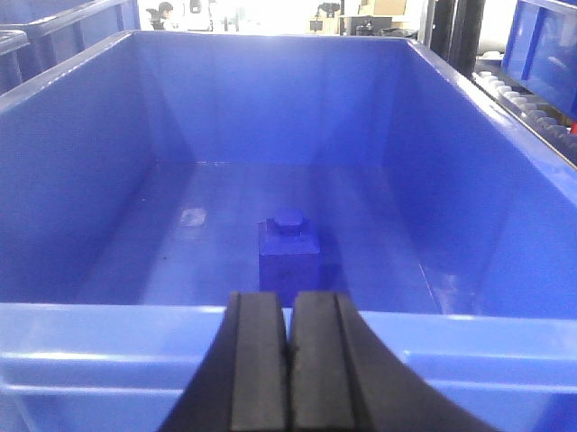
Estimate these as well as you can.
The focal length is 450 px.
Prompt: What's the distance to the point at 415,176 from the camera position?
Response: 0.46 metres from the camera.

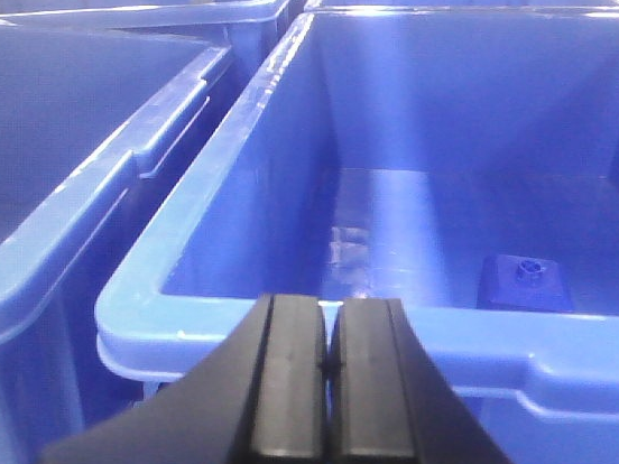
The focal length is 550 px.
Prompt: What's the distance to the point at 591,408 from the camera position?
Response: 0.14 metres from the camera.

